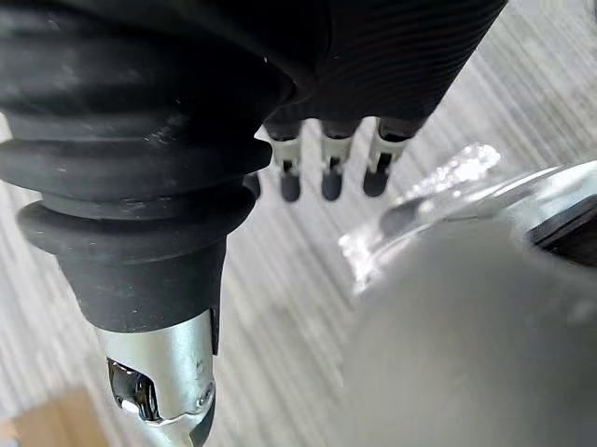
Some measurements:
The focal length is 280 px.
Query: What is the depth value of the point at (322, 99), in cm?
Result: 9.1 cm.
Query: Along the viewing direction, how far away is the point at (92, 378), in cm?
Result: 85.4 cm.
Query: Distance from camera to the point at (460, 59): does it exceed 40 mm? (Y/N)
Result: Y.
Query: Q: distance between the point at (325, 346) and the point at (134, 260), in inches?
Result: 25.2 in.
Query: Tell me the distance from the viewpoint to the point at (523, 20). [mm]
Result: 508 mm.
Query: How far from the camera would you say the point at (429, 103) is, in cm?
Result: 9.8 cm.
